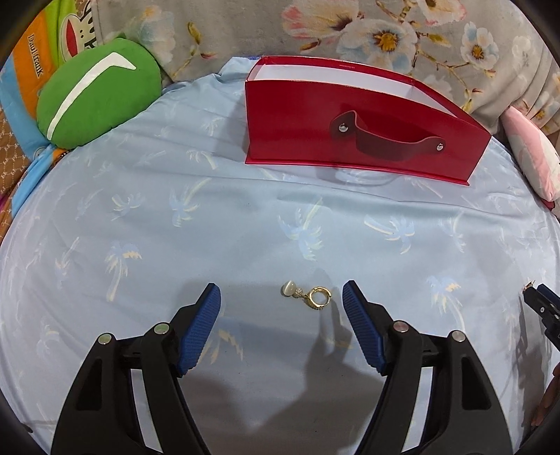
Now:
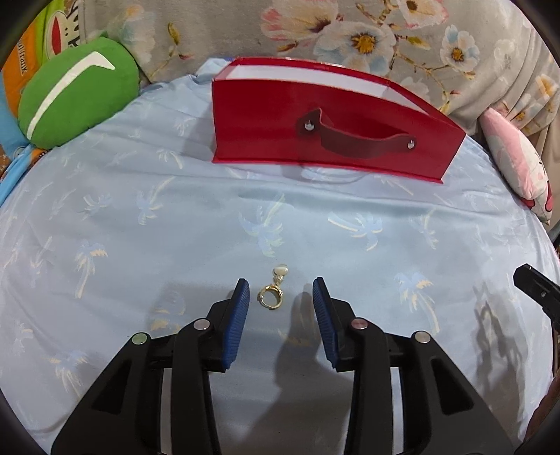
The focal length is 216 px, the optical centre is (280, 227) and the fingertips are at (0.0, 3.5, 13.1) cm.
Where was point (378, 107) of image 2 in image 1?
[409, 110]
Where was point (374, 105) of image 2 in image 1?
[405, 107]
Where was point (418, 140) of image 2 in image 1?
[447, 142]
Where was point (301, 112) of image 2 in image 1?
[335, 114]
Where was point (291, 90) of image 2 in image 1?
[323, 92]
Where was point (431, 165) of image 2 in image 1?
[458, 167]
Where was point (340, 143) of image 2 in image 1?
[373, 145]
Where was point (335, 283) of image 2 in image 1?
[373, 286]
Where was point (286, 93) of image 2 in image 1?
[319, 94]
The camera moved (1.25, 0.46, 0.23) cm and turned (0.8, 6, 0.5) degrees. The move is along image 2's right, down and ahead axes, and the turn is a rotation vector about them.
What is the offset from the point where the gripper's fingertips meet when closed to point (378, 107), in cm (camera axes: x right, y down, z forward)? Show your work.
Match in image 1: (409, 110)
Lens distortion: too large to triangulate
Estimated depth ≈ 17.8 cm
Right of the camera ≈ 10.0 cm
Down from the camera ≈ -12.1 cm
From the fingertips = (right, down, depth) - fingertips = (10.0, -12.1, 17.8) - (0.0, 3.5, 13.1) = (10.0, -15.6, 4.7) cm
Between the fingers? no
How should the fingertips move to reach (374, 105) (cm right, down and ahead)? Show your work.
Match in image 1: (405, 107)
Lens distortion: too large to triangulate
Estimated depth ≈ 17.6 cm
Right of the camera ≈ 9.5 cm
Down from the camera ≈ -12.3 cm
From the fingertips = (right, down, depth) - fingertips = (9.5, -12.3, 17.6) - (0.0, 3.5, 13.1) = (9.5, -15.8, 4.5) cm
Between the fingers? no
